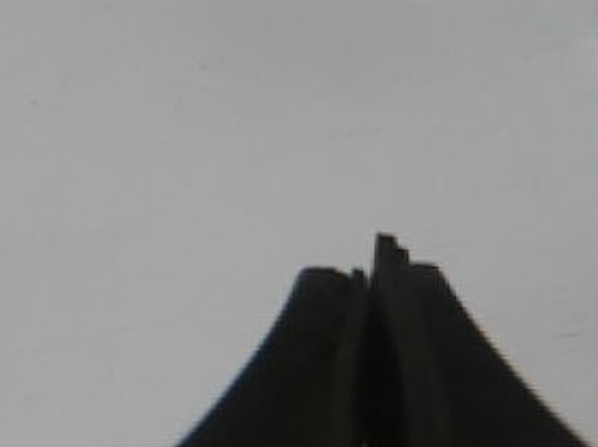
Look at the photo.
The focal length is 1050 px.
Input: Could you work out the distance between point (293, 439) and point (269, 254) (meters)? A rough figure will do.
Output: Close to 0.25 meters.
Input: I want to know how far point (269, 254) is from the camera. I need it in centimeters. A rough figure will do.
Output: The camera is 33 centimeters from point (269, 254).
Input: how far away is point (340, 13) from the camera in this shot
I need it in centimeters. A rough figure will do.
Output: 37 centimeters, roughly.
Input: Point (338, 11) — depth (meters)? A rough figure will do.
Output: 0.37 meters, roughly.
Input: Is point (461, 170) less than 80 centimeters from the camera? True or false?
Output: True.
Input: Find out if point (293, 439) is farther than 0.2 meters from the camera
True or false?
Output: False.
